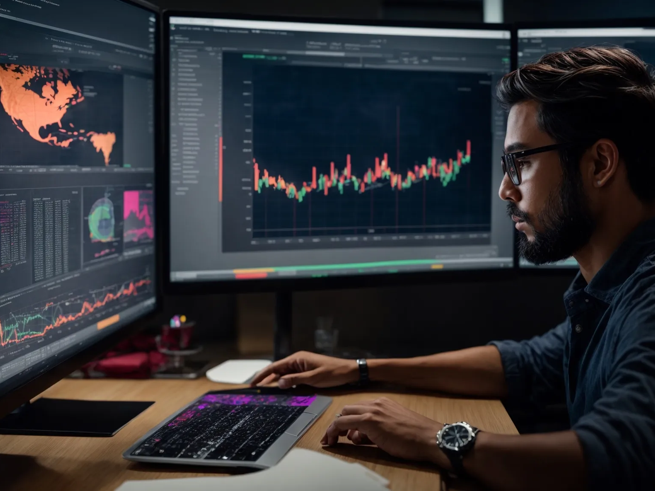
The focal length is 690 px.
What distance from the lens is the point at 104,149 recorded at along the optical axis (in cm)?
115

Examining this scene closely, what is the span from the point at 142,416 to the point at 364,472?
0.46 metres

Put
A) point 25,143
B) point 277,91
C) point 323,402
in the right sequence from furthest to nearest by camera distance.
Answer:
point 277,91
point 323,402
point 25,143

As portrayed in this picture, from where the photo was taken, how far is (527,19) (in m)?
1.77

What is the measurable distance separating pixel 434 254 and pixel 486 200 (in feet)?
0.55

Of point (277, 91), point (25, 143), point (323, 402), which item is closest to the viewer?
point (25, 143)

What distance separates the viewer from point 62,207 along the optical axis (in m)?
1.02

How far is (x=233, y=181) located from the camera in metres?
1.37

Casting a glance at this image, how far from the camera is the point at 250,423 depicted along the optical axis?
3.34 ft

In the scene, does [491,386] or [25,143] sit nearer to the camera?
[25,143]

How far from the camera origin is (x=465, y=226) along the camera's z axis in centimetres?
153

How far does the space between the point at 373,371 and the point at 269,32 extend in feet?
2.27

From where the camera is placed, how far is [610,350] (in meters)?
0.95

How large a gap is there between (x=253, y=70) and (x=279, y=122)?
0.12m

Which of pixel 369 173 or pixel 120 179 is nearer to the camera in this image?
pixel 120 179

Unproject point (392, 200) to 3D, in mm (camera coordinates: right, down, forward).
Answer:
(139, -96, 1478)

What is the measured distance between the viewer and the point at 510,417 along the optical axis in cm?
121

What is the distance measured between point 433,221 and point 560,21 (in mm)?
509

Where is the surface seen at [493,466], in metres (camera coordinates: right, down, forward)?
(0.20, 0.27, 0.84)

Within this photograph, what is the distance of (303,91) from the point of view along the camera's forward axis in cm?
140

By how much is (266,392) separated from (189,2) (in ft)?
3.27

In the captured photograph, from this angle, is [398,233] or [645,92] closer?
[645,92]

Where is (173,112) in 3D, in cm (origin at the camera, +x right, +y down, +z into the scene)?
(-30, -26, 133)
